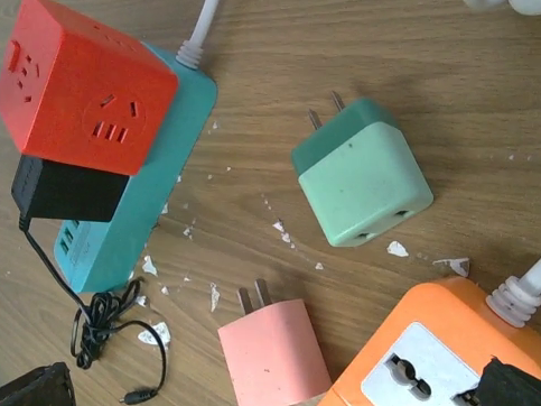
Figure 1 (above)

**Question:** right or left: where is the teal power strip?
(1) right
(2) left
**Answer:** 2

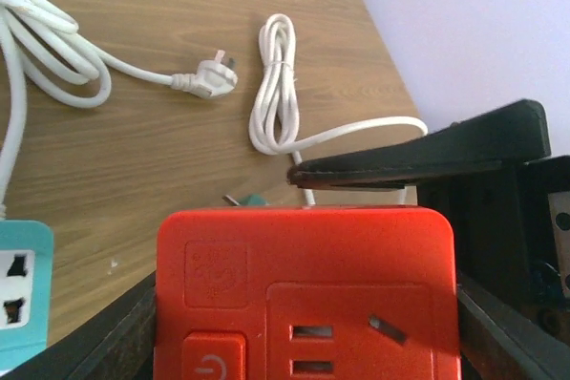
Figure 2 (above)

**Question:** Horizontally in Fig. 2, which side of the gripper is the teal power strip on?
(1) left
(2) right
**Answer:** 1

